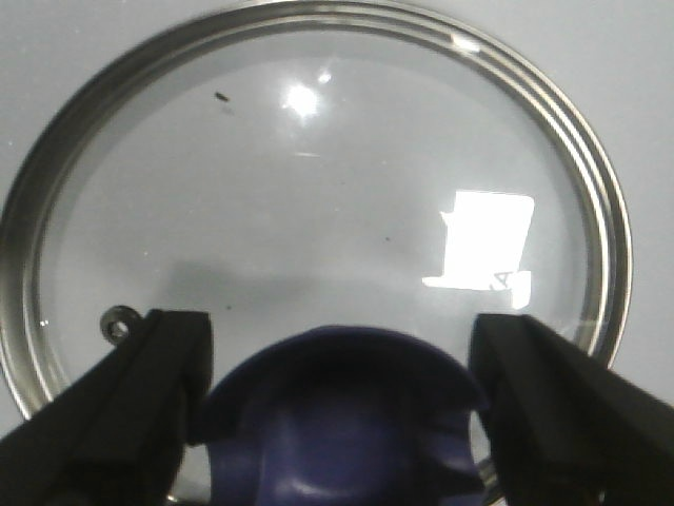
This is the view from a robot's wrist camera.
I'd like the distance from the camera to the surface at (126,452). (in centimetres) Approximately 6.8 centimetres.
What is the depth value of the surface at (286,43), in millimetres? Roughly 127 millimetres from the viewpoint.
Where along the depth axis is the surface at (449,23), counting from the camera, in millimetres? 127 millimetres.
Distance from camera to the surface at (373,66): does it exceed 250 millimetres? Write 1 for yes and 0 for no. 0
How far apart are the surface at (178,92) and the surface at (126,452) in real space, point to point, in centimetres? They're about 8.8 centimetres apart.
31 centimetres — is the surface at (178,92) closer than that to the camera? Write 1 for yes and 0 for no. 1
